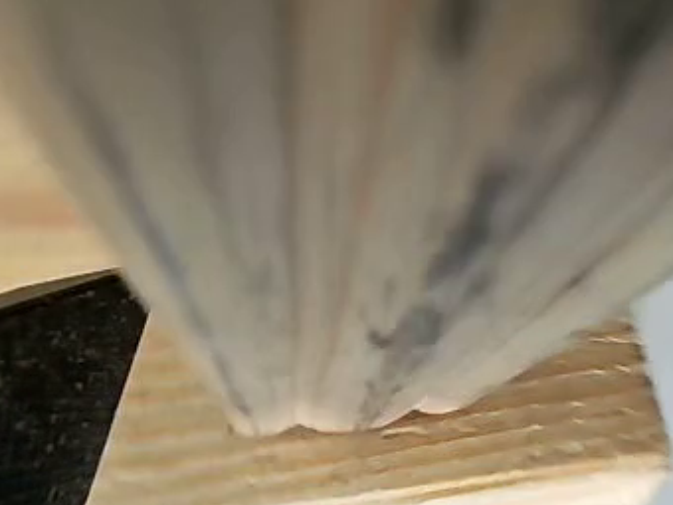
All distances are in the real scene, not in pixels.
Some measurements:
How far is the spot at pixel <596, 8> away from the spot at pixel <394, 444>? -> 6.9 cm
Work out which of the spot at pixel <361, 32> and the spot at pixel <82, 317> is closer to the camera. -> the spot at pixel <361, 32>
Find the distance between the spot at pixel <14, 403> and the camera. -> 7.3 cm
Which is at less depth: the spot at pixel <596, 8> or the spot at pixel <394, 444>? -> the spot at pixel <596, 8>
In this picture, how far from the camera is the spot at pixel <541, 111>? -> 6.7 cm
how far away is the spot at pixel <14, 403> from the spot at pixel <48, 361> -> 0.6 cm
